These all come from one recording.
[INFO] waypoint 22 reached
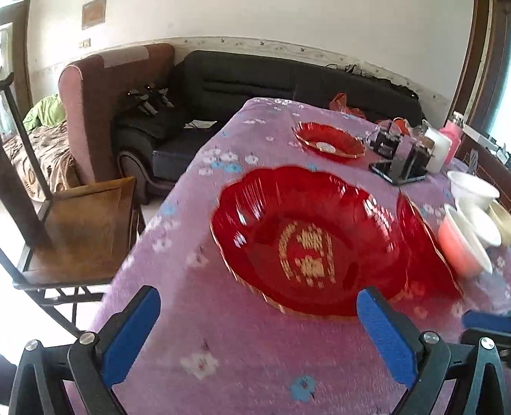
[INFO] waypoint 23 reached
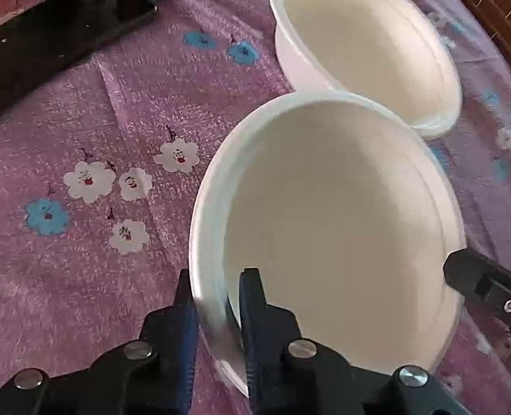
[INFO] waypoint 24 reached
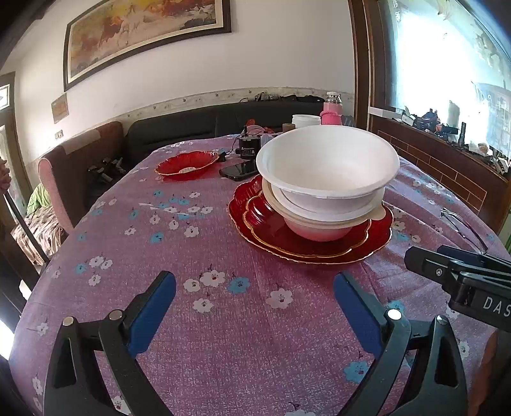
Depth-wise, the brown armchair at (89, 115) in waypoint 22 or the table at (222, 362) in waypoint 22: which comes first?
the table

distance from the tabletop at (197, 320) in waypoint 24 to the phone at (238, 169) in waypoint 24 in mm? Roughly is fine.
328 millimeters

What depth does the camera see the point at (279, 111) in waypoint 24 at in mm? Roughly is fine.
1410 millimeters

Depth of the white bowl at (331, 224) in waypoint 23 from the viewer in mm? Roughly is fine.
171 millimeters

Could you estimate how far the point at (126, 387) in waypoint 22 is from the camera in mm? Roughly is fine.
111 millimeters

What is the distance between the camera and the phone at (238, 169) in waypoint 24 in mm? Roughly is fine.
420 millimeters

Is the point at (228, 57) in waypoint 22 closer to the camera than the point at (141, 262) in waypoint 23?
no

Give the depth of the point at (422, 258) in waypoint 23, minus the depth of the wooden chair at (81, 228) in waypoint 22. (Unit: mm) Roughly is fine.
-398 millimeters

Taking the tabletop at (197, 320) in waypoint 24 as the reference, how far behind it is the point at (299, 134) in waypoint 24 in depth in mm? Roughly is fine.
77 millimeters

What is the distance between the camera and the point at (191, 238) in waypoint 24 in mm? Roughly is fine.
254 millimeters

